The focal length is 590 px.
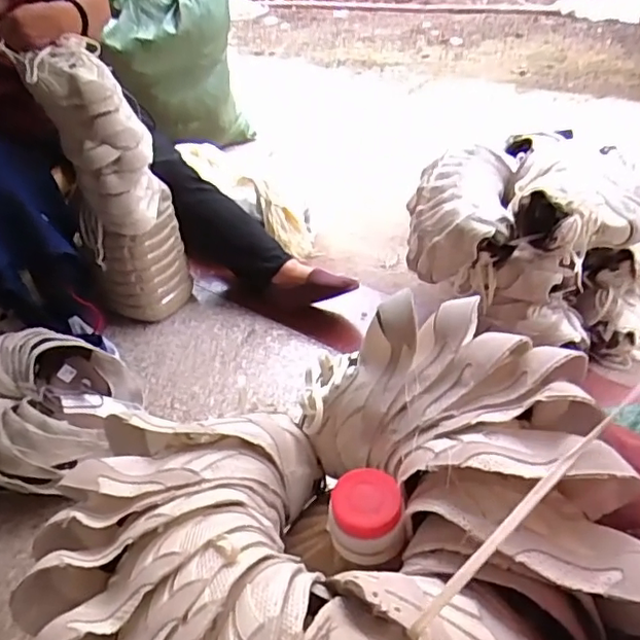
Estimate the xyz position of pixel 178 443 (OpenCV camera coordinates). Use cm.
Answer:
(-14.0, 12.3, 58.3)

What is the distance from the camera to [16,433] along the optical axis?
3.148ft

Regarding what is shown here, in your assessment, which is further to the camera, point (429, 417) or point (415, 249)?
point (415, 249)

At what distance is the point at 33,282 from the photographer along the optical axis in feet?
4.483

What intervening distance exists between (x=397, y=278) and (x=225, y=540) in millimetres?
1110

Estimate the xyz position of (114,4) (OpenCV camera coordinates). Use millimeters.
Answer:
(-707, -1086, 2024)

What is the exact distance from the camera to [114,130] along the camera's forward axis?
109.7 cm

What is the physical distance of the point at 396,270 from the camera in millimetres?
1528

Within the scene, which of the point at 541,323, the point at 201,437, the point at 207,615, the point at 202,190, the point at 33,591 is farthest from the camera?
the point at 202,190

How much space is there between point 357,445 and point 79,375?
774 mm

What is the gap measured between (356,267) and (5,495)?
94.6cm

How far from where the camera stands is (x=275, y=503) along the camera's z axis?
0.555 metres

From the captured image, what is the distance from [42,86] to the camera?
107.9 centimetres

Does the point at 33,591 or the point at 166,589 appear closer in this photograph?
the point at 166,589

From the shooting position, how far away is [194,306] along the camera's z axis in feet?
4.684

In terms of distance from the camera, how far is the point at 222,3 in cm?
205.4

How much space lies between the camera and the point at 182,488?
0.518 m

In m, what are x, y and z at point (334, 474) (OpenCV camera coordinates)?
(0.016, 0.162, 0.616)

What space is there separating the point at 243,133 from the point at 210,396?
161.4 cm

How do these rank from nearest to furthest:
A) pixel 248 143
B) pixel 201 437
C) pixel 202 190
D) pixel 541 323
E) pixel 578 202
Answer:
pixel 201 437 < pixel 578 202 < pixel 541 323 < pixel 202 190 < pixel 248 143

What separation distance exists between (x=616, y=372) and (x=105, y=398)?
0.986 metres

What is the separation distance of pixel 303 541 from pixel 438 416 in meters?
0.172

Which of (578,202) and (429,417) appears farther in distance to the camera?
(578,202)
